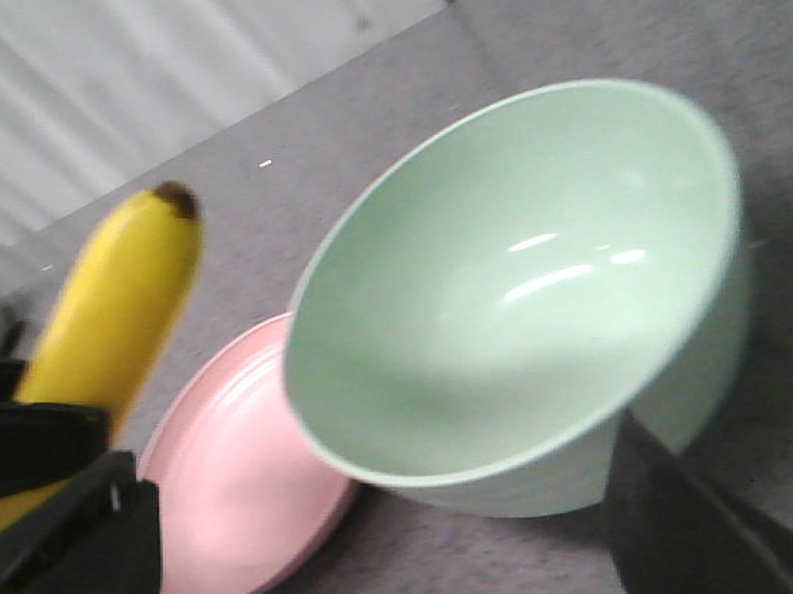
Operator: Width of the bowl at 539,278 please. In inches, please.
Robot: 7.6 in
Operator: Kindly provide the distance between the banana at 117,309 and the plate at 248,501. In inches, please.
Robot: 8.5 in
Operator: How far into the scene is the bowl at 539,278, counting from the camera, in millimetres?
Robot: 359 mm
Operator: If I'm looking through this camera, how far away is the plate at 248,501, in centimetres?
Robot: 41.8 cm
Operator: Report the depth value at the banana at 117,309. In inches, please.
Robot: 9.2 in
